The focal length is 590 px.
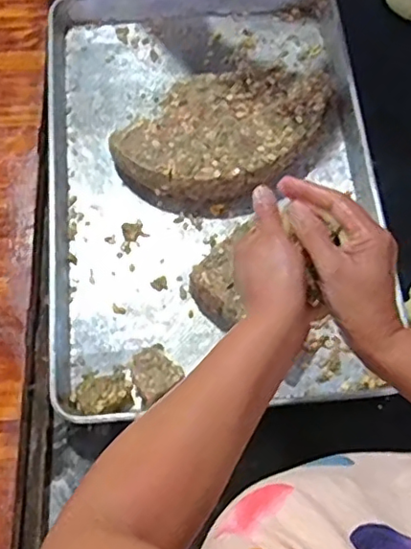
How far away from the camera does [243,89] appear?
785 mm

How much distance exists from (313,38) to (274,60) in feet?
0.215

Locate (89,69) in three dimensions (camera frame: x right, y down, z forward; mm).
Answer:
(-165, -290, 855)

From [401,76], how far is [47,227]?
69.7 cm

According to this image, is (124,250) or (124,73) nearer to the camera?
(124,250)

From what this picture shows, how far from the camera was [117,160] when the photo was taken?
2.579ft

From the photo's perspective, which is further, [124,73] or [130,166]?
[124,73]

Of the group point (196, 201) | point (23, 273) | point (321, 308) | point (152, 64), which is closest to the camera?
point (321, 308)

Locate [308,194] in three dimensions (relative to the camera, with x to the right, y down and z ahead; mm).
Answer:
(81, -62, 469)

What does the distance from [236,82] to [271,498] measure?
0.608 meters

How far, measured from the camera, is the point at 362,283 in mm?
432

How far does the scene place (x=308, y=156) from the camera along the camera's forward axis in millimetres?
818

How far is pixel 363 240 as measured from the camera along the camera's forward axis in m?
0.440

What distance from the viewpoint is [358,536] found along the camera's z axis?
251 mm

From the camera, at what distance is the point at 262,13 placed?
0.893 m

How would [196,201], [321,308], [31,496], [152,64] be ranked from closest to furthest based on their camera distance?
[321,308] → [31,496] → [196,201] → [152,64]

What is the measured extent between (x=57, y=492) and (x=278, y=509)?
0.445 metres

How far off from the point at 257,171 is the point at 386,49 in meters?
0.469

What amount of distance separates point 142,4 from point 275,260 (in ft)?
1.894

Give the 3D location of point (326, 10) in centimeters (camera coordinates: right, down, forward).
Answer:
(17.6, -38.5, 88.7)

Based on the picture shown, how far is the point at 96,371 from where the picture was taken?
0.690m

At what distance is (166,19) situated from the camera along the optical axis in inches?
34.50

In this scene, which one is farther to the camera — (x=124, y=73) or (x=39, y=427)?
(x=124, y=73)
